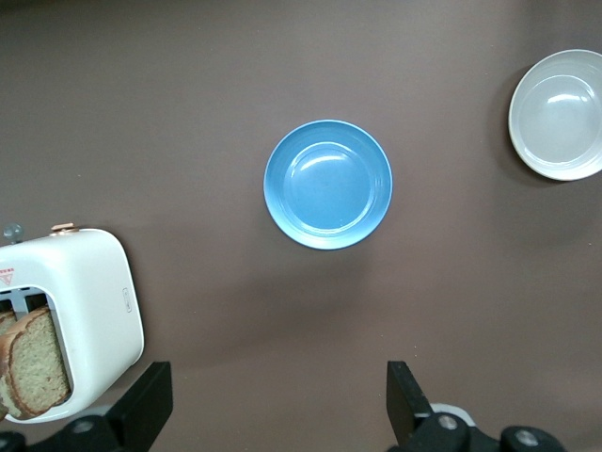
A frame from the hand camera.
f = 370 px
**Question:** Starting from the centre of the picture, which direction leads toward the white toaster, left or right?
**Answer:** left

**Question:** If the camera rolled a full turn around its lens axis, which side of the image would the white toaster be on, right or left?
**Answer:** left

